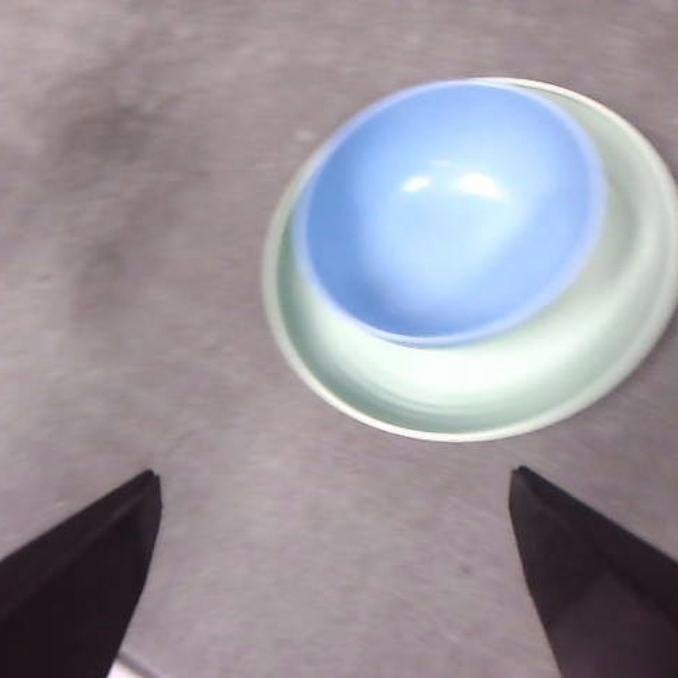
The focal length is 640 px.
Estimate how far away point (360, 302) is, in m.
0.319
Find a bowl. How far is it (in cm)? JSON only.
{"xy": [444, 212], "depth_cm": 36.0}
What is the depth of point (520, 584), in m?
0.281
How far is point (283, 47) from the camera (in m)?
0.435
